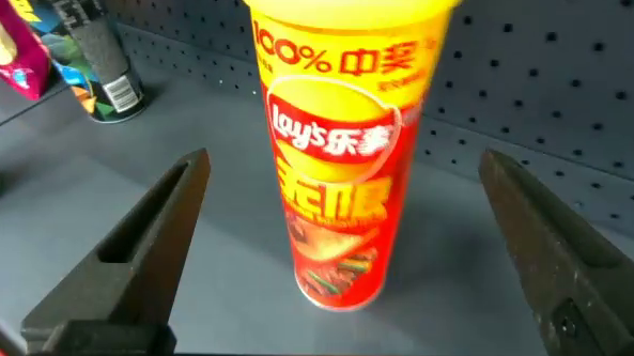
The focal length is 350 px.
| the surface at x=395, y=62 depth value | 9 cm |
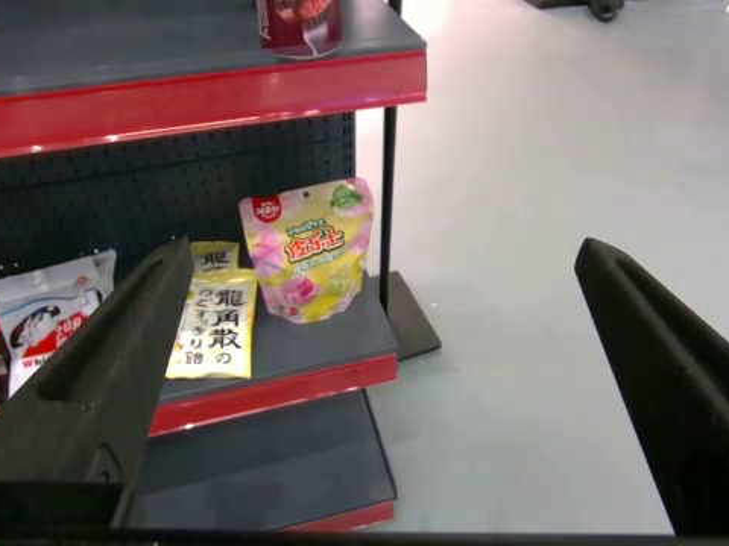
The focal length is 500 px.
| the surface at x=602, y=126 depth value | 212 cm |
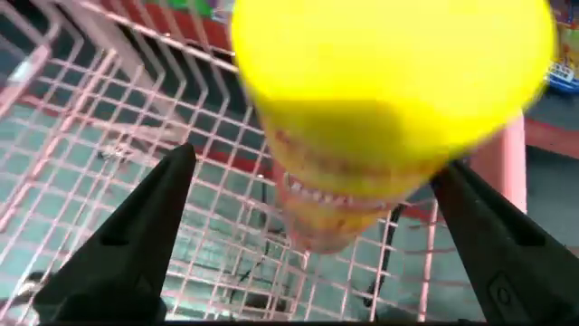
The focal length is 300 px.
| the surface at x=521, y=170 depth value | 16 cm |
